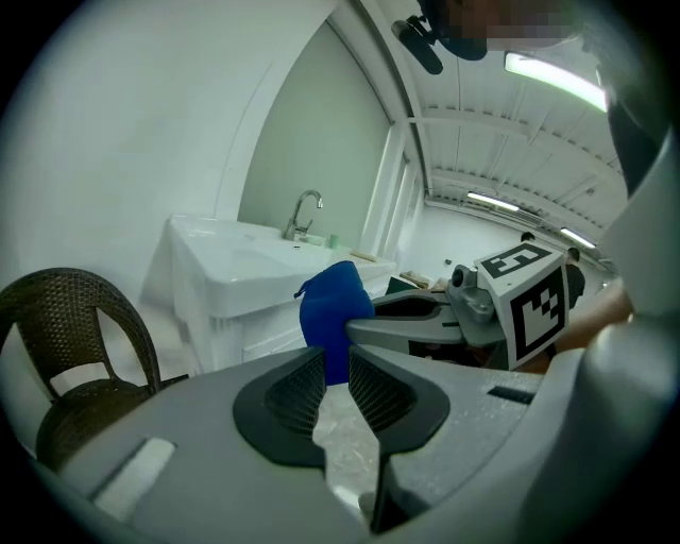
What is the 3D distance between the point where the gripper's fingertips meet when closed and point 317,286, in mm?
60

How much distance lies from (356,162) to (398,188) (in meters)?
1.852

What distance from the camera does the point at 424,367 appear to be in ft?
0.229

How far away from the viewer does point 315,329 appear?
0.142 metres

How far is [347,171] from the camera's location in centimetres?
139.5

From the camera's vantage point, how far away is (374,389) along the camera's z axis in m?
0.077

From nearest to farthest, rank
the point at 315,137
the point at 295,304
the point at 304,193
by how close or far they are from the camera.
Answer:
the point at 295,304
the point at 304,193
the point at 315,137

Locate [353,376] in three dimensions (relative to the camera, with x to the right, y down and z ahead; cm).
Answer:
(1.1, 7.7, 9.9)

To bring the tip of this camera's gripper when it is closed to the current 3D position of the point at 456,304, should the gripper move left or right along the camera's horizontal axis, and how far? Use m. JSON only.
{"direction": "right", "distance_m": 0.099}

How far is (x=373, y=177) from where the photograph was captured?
190.5 cm

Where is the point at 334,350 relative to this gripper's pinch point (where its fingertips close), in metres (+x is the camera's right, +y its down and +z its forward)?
(-0.012, 0.025, 0.030)

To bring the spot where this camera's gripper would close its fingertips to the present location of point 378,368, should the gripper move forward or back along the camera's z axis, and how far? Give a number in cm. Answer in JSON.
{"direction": "back", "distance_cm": 3.5}

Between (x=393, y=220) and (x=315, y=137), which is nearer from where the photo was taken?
(x=315, y=137)

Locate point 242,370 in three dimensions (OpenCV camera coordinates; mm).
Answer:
(-49, 53, 67)

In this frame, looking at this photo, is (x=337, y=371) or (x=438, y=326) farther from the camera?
(x=337, y=371)

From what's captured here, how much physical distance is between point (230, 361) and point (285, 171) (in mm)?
989

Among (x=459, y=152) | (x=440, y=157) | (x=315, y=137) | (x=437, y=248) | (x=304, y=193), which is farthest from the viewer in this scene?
(x=437, y=248)

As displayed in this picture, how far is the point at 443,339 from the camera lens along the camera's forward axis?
3.96 inches

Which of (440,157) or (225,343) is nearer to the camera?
(225,343)

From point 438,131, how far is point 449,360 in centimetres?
354.6

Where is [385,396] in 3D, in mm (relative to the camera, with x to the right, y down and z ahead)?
(25, 68, 69)

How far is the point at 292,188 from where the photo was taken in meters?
0.952

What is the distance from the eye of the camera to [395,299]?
17.1cm

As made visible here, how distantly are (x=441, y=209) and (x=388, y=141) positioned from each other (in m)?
3.672

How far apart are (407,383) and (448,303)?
108 mm

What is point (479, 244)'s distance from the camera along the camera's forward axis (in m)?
3.920

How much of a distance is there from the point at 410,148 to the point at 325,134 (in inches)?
92.31
